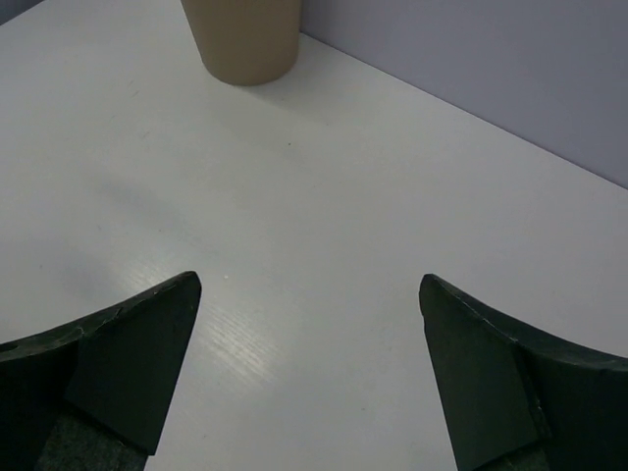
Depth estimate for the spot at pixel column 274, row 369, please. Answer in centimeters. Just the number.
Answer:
41.3
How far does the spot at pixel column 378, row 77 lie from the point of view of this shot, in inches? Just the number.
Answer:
24.3
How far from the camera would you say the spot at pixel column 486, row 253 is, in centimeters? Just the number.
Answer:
48.1
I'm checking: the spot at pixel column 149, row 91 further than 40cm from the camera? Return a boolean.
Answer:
true
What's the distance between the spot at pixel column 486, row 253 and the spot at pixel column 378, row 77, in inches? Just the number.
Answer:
13.0
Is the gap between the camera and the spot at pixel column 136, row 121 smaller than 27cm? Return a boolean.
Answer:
false
